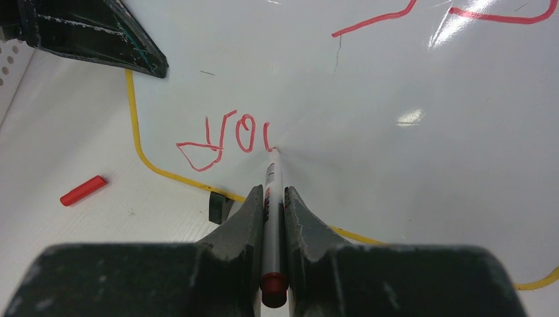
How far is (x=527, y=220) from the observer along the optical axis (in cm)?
20.2

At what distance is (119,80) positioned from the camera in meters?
0.337

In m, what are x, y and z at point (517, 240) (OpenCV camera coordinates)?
(0.178, 0.060, 0.210)

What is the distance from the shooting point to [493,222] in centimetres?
20.9

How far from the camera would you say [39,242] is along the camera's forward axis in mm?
267

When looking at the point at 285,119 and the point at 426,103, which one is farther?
the point at 285,119

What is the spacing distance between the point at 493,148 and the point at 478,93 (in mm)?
40

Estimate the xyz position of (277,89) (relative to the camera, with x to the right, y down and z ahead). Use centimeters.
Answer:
(0.0, -5.1, 21.0)

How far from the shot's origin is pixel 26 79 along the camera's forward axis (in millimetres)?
339

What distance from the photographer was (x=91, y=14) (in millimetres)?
189

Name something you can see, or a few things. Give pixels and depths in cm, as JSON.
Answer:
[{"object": "white marker", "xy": [272, 178], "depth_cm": 17.0}]

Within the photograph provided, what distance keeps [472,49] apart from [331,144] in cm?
10.4

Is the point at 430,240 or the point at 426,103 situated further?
the point at 430,240

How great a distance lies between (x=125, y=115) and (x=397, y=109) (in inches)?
11.14

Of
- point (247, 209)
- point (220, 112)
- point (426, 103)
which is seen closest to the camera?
point (247, 209)

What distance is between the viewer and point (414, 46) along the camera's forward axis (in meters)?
0.173

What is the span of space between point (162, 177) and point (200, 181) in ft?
0.148

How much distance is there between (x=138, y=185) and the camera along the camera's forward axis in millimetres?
287
